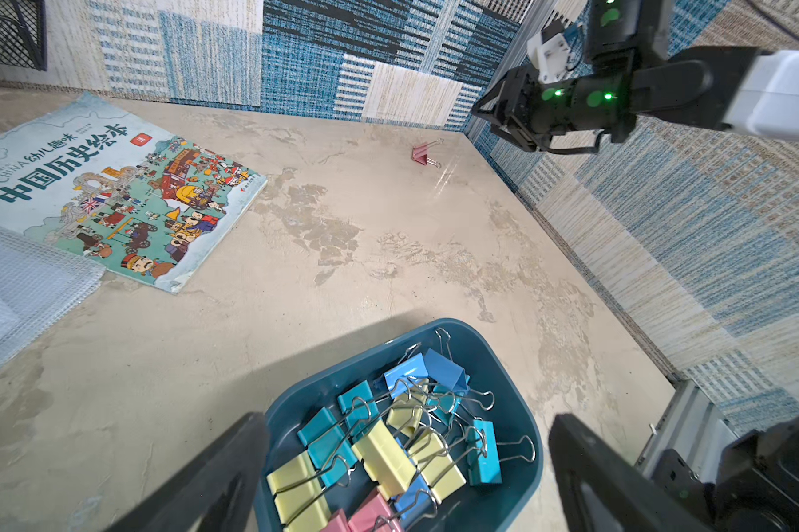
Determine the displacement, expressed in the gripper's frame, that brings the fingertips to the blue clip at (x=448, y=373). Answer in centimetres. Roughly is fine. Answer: 4 cm right, then 16 cm down, then 17 cm forward
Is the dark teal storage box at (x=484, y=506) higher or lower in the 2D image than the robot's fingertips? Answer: lower
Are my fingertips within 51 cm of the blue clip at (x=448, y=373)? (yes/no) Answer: yes
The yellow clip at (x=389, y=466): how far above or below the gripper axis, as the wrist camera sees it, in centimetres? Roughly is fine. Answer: 16 cm down
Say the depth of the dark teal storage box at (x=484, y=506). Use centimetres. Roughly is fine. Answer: 27 cm
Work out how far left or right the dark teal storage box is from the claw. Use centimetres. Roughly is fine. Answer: 6 cm right
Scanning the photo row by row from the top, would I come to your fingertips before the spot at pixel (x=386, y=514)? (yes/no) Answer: yes
